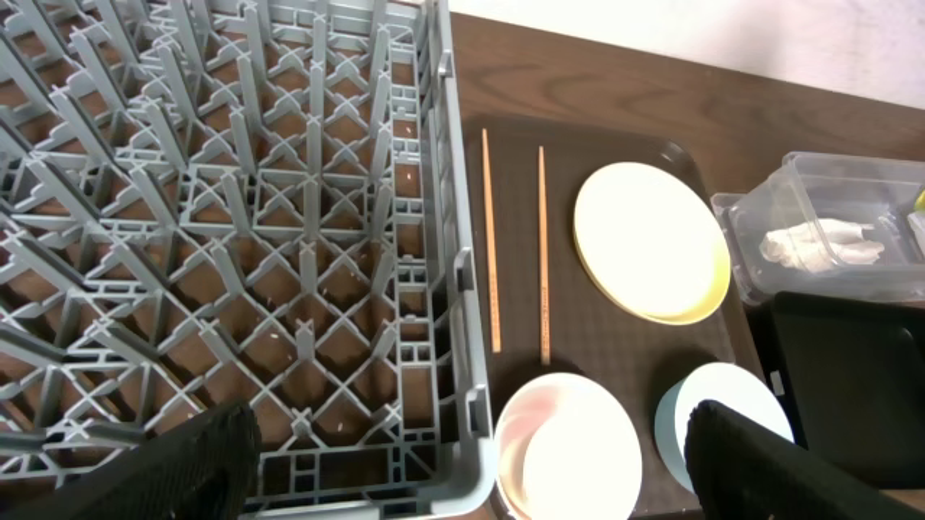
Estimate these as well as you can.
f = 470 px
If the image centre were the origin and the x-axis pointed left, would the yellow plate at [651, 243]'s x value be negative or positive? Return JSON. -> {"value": "negative"}
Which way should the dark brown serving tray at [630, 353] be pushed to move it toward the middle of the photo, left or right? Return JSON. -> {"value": "left"}
